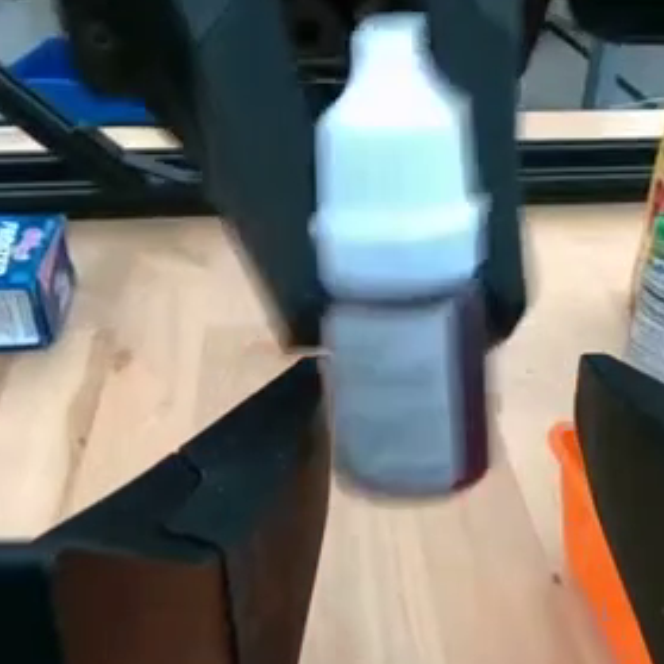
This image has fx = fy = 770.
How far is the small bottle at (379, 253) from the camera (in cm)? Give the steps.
Physical size ~ 1.7 cm
Edge pixels: (317, 253), (484, 255)
Size in the image = sqrt((484 - 317)**2 + (255 - 253)**2) = 167 px
Depth = focal length * physical size / size in the image = 770 * 1.7 / 167 = 7.8 cm
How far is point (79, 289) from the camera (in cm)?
45.0
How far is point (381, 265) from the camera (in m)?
0.077
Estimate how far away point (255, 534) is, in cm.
6.6
